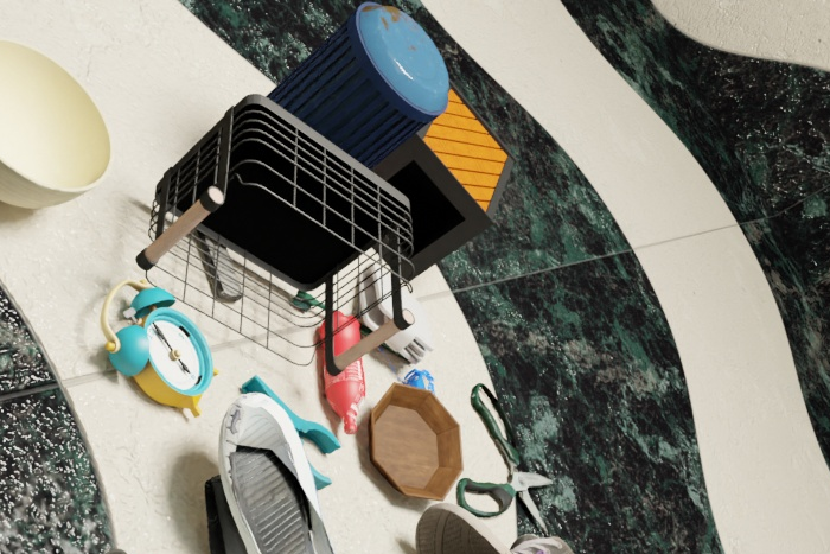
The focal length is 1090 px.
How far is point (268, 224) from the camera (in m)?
0.952
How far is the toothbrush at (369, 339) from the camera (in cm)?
120.8
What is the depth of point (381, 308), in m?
1.225
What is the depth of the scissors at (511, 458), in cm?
129.4
